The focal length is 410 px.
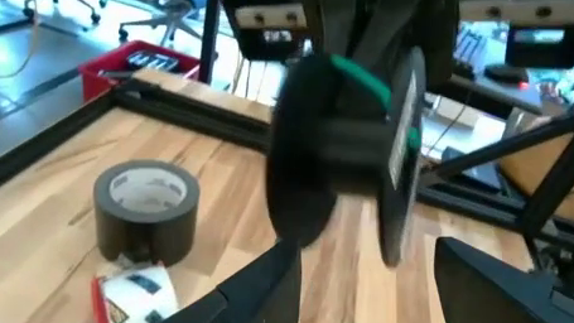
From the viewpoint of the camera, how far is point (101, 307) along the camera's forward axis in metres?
0.342

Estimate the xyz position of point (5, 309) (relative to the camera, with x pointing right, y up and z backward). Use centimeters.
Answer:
(-25.7, -13.7, -38.9)

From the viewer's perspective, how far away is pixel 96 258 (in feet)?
1.506

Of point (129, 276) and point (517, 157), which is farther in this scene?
point (517, 157)

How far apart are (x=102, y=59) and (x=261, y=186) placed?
7.079ft

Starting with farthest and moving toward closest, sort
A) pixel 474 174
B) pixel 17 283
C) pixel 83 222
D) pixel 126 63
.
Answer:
pixel 126 63 → pixel 474 174 → pixel 83 222 → pixel 17 283

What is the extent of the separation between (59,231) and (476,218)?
0.615 metres

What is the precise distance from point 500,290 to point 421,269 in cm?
51.9

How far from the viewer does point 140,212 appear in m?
0.425

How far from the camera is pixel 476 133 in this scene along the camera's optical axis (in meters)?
2.622

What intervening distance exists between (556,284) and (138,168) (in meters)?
0.597

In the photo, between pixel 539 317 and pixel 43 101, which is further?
pixel 43 101

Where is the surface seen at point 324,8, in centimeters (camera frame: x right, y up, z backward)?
(1.8, 7.0, -19.0)

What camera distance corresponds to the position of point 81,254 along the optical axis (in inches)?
17.99

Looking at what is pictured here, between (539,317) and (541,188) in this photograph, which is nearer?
(539,317)

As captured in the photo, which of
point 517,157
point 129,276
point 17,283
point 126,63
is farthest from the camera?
point 126,63

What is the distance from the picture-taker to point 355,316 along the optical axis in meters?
0.458

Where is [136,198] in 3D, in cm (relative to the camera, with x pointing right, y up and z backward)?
(-16.0, -4.1, -45.3)

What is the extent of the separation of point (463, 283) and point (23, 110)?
2612 millimetres

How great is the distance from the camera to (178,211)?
1.439 feet

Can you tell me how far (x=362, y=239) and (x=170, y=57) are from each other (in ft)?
8.067

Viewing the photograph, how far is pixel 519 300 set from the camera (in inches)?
2.46

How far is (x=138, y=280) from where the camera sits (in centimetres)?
33.5
